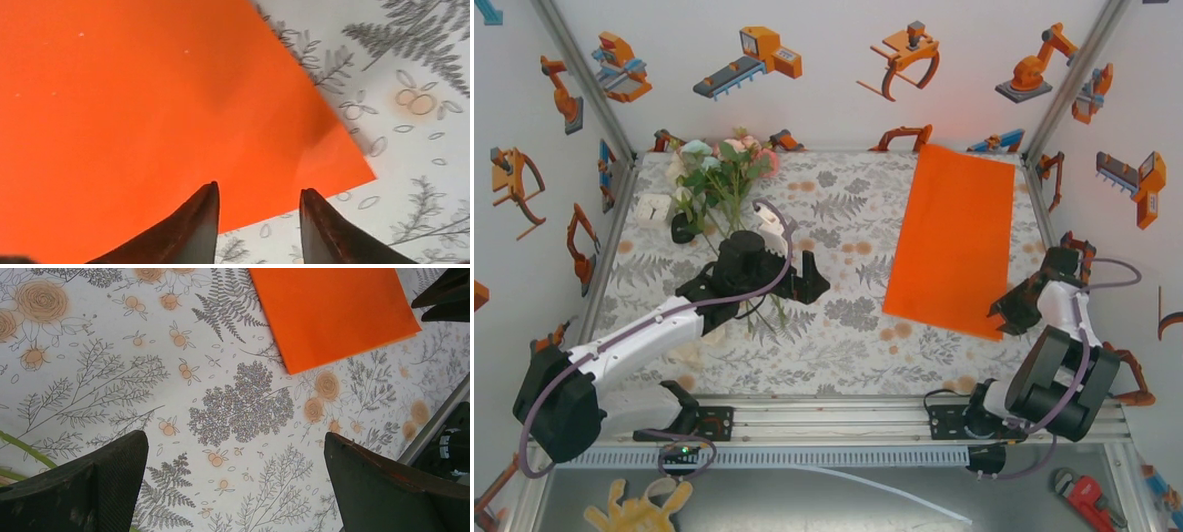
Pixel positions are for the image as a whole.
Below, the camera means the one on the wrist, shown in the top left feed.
- How big is the gap between the gripper tips and the paper located at (x=86, y=53)?
1) 6 inches 2) 4 inches
- 2
